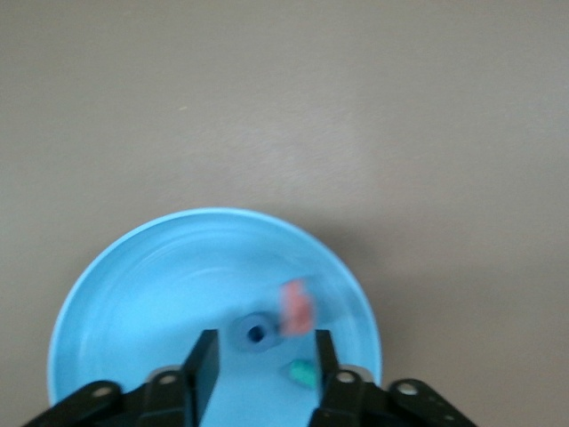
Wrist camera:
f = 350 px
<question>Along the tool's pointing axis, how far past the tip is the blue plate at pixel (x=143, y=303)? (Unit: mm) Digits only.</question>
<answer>57</answer>
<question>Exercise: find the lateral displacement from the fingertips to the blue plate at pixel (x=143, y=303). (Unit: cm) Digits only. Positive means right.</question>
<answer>-8.2</answer>
